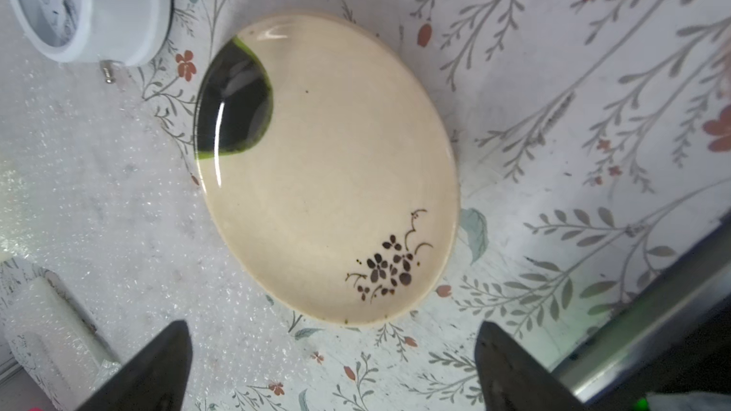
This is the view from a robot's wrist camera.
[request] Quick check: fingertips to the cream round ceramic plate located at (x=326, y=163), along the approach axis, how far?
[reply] Around 3.6 in to go.
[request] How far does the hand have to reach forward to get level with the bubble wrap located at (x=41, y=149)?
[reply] 9.4 in or so.
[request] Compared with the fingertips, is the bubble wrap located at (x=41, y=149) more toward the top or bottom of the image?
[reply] The bubble wrap located at (x=41, y=149) is closer to the top edge than the fingertips.
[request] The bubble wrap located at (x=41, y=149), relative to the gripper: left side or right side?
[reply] Going by the photo, left.
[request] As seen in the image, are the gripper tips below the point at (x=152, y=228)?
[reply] Yes.
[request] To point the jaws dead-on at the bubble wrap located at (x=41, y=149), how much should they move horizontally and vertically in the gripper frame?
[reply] Go 12.1 in left and 2.1 in down.
